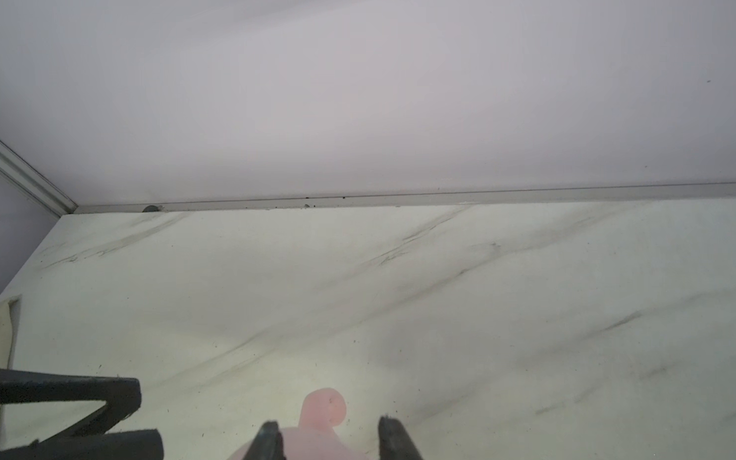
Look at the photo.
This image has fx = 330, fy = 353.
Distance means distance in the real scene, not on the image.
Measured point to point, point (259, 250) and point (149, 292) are 0.153 metres apart.
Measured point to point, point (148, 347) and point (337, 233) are 0.247 metres apart.
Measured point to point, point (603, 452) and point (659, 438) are 0.035 metres apart.
